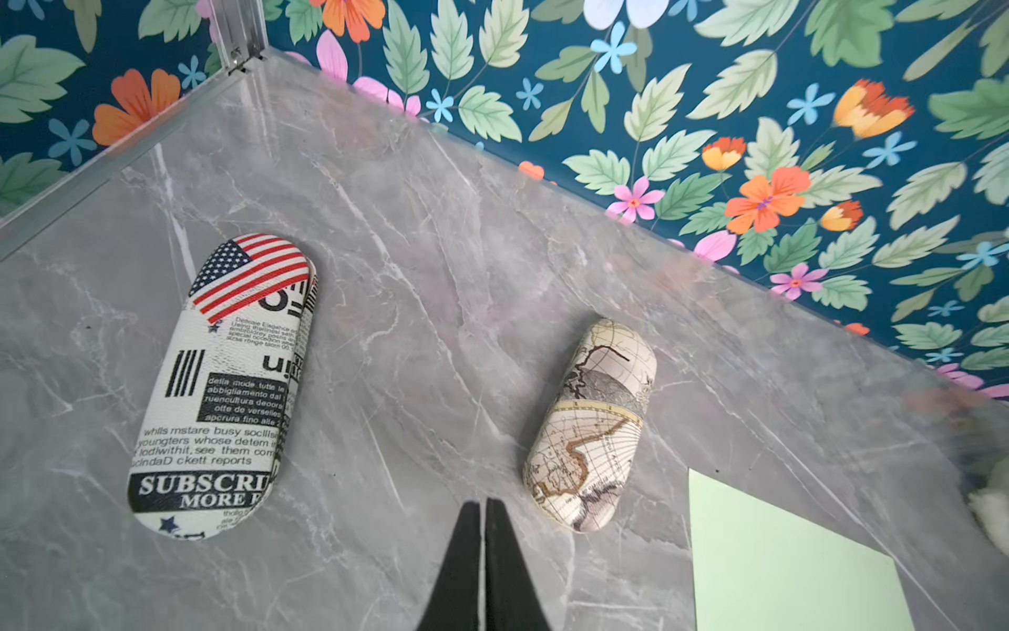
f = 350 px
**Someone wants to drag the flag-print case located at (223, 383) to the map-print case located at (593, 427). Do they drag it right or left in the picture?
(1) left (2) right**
(2)

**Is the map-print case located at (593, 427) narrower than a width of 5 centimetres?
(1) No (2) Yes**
(1)

